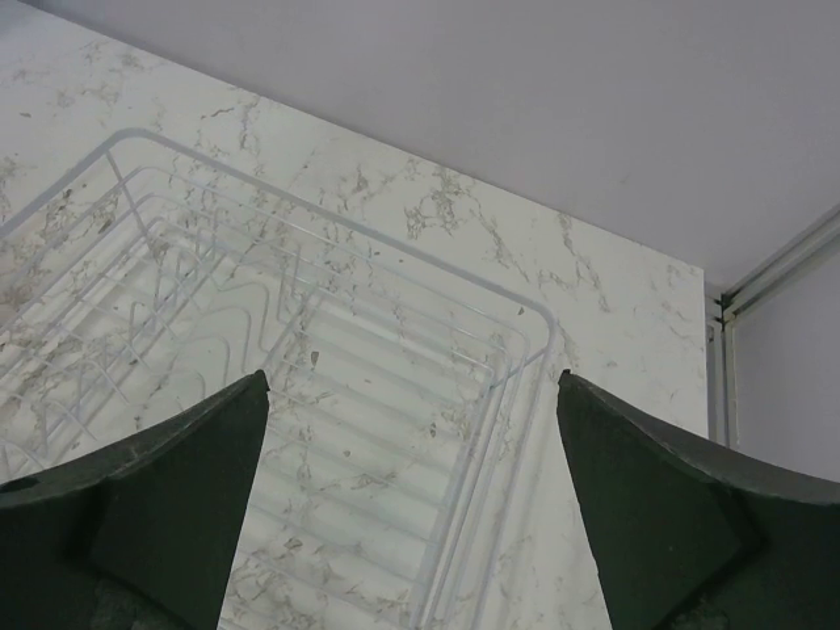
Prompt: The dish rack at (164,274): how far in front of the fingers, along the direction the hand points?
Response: The dish rack at (164,274): 0.271 m.

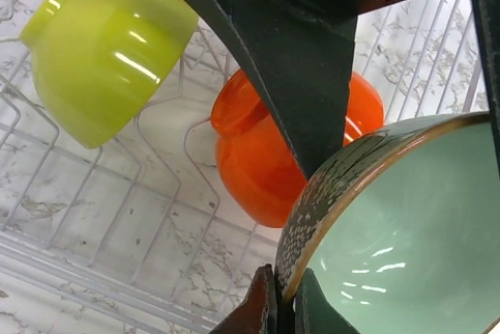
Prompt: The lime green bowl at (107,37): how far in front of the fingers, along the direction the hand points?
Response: The lime green bowl at (107,37): 0.129 m.

